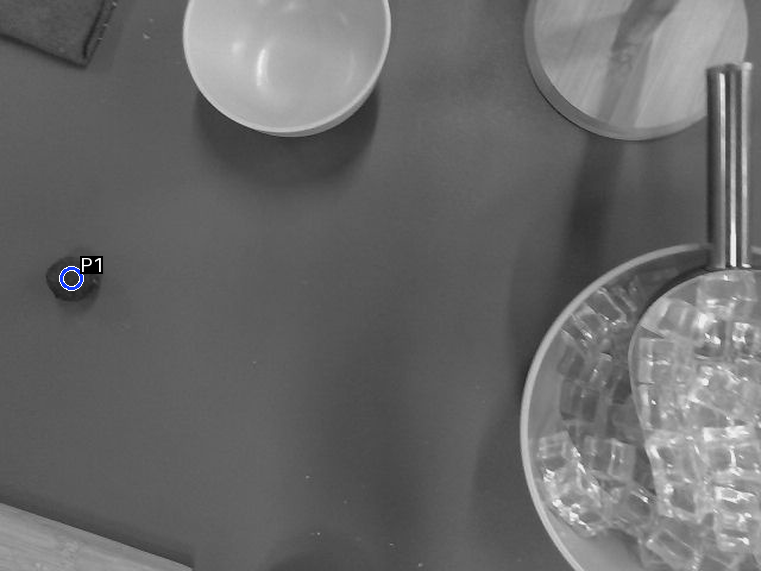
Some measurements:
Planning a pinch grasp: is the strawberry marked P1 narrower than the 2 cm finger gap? No
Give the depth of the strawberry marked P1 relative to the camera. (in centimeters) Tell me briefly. Looks like 38.3 cm.
